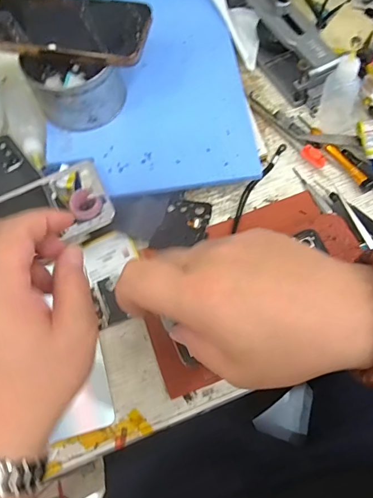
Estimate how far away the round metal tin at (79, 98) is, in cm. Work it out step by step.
Edge pixels: (21, 70), (126, 90)
Actual size ≈ 11.3 cm
Size in pixels = sqrt((126 - 21)^2 + (90 - 70)^2) = 107 px
Focal length ≈ 420 px
Depth = focal length * actual size / size in pixels = 420 * 11.3 / 107 = 44.4 cm
